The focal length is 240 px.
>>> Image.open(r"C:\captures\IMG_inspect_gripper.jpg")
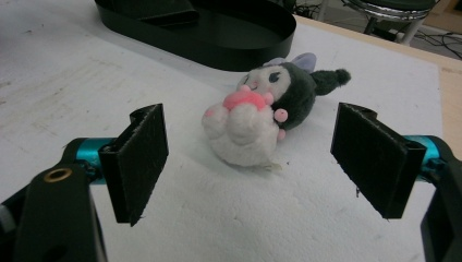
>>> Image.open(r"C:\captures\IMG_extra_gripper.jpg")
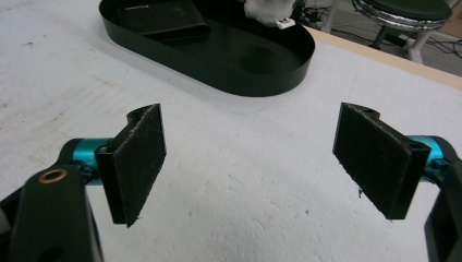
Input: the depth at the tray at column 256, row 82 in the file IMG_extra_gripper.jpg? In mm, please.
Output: 241
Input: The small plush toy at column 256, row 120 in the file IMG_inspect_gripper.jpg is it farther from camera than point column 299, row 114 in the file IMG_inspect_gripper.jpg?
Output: no
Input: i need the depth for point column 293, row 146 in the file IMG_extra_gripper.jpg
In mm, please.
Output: 216
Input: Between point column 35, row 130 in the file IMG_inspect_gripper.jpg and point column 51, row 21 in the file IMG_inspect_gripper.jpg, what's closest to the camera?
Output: point column 35, row 130 in the file IMG_inspect_gripper.jpg
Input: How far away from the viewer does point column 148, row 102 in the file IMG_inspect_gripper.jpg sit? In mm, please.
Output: 233
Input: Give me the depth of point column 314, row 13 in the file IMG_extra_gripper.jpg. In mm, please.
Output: 1778
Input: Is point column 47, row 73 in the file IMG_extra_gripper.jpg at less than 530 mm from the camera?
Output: yes
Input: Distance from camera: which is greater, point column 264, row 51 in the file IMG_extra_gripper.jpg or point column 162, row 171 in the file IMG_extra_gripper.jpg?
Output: point column 264, row 51 in the file IMG_extra_gripper.jpg
